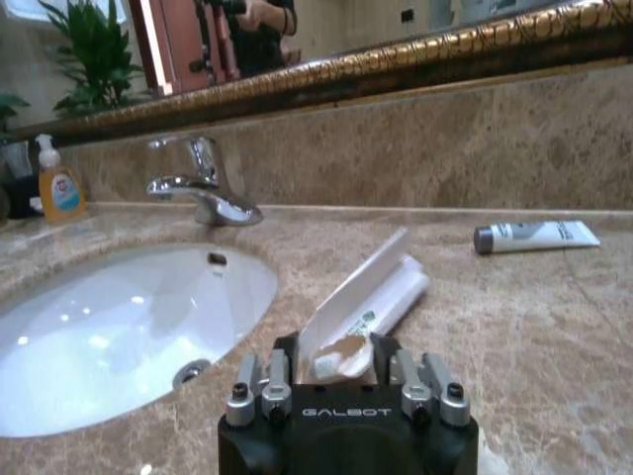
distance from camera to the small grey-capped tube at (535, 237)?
Its depth is about 32.9cm.
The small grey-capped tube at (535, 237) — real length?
About 11.7cm, I think.
